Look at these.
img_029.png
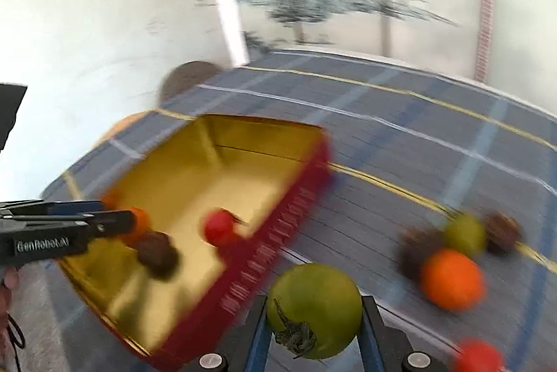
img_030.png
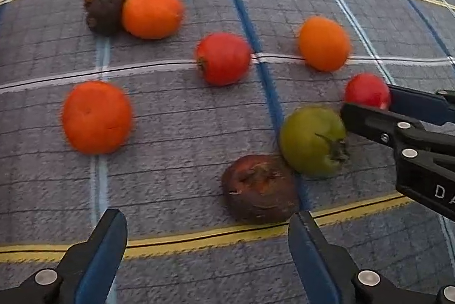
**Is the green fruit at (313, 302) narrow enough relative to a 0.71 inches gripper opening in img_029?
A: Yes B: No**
B

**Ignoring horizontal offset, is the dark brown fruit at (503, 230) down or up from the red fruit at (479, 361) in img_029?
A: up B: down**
A

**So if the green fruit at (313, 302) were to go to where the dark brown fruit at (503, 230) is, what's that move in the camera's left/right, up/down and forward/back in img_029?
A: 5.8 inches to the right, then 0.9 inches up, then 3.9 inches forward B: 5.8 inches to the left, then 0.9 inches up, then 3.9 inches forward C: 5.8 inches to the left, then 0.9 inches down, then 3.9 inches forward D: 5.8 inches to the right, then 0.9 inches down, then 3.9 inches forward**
A

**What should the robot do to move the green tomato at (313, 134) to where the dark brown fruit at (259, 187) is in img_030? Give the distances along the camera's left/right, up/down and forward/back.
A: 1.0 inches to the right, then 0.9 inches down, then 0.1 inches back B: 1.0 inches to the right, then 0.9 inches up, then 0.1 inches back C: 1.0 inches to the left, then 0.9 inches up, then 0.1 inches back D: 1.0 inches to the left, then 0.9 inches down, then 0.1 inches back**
D

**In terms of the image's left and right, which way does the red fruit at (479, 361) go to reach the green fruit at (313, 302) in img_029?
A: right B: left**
B

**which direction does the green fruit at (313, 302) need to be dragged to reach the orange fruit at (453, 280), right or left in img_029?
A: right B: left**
A

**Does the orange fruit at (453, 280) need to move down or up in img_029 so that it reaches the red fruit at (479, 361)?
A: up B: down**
B

